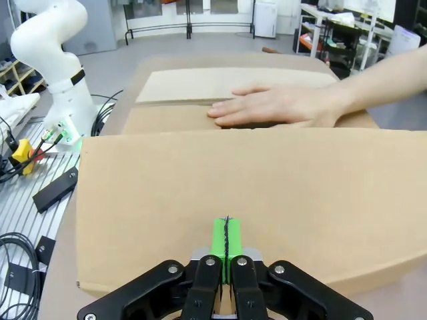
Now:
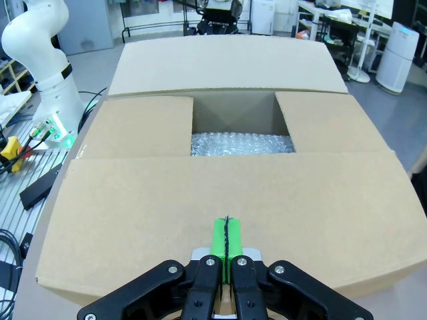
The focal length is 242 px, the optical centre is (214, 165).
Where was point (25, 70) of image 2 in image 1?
[29, 71]
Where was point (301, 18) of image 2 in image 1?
[303, 21]
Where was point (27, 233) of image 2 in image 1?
[42, 236]
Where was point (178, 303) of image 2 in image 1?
on the gripper
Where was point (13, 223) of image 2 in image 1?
[27, 226]
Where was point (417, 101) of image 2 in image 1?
[419, 104]
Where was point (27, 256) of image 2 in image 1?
[52, 260]
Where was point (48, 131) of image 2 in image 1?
[60, 134]
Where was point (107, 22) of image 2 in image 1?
[110, 24]
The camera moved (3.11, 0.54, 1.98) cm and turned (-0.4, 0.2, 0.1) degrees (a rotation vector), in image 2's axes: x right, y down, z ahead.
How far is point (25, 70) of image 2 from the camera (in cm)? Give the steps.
Same point in image 1: (29, 71)
Lens distortion: too large to triangulate
Depth by eye ~ 218.3 cm
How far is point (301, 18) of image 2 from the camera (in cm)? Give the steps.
Same point in image 1: (303, 21)
Lens distortion: too large to triangulate
Depth by eye ~ 261.4 cm
